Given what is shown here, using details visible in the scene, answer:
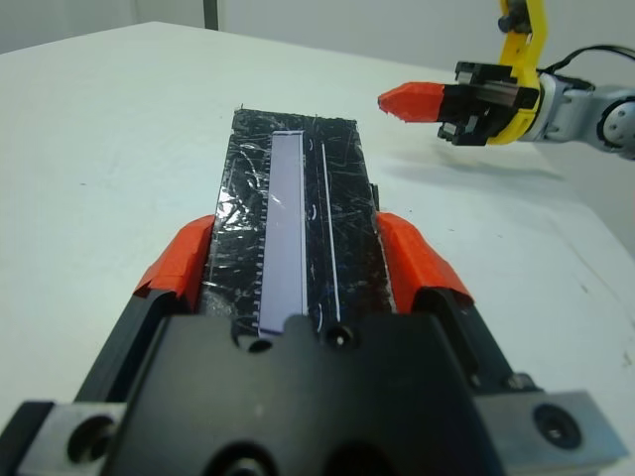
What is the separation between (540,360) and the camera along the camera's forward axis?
14.8cm

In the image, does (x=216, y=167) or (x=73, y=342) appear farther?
(x=216, y=167)

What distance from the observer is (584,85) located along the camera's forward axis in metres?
0.25

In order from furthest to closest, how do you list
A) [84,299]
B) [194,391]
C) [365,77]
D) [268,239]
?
[365,77]
[84,299]
[268,239]
[194,391]

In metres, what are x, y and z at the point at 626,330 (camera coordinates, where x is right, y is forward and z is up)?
(0.190, 0.166, -0.047)

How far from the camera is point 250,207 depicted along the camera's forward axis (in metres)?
0.12

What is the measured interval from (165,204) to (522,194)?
0.30 m

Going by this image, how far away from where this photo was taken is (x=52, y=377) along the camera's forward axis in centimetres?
11.9

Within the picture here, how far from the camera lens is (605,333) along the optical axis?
0.16 m

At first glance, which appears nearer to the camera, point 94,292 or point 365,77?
point 94,292

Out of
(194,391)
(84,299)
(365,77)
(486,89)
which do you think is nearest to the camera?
(194,391)

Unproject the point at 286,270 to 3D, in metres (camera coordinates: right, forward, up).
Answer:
(-0.005, 0.101, -0.007)

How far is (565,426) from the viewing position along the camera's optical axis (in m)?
0.05

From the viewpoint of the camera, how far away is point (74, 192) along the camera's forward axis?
209 millimetres

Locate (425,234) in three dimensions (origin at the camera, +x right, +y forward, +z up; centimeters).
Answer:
(9.0, 21.4, 1.1)

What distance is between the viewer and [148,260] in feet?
0.56

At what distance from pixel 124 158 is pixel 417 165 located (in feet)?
0.88

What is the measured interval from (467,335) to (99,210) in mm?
219

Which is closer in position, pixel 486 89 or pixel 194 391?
pixel 194 391

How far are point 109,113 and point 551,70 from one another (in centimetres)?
42.6

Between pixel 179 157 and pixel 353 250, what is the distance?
213 mm

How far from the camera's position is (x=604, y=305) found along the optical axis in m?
0.18

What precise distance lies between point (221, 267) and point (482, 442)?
0.266 feet
